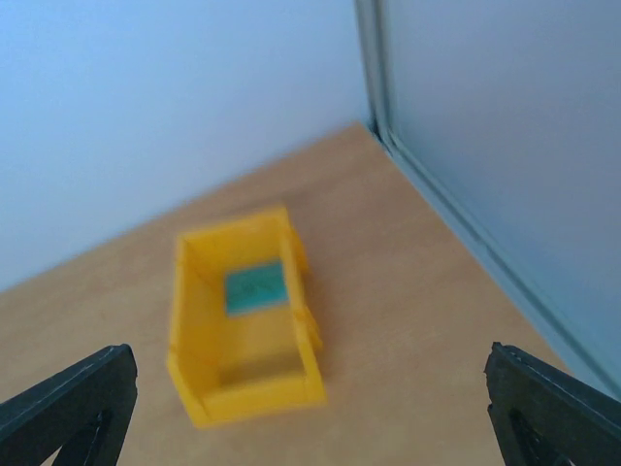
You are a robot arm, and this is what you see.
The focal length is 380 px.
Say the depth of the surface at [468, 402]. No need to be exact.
31 cm.

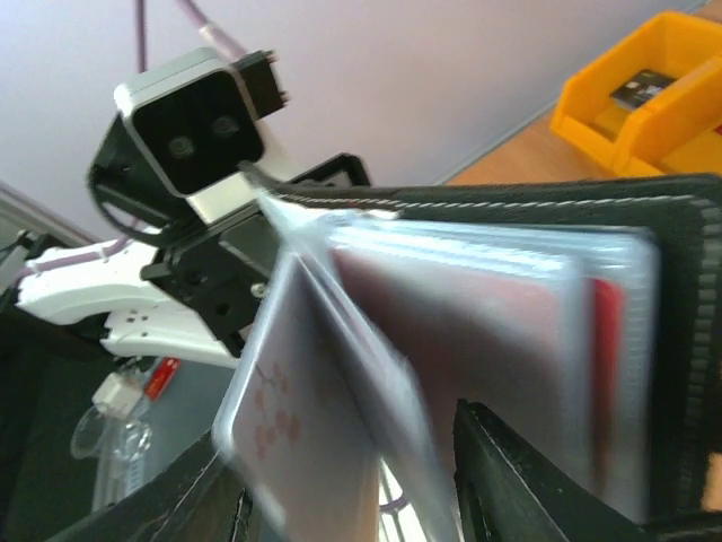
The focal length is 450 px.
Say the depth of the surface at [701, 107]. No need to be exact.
49 cm.

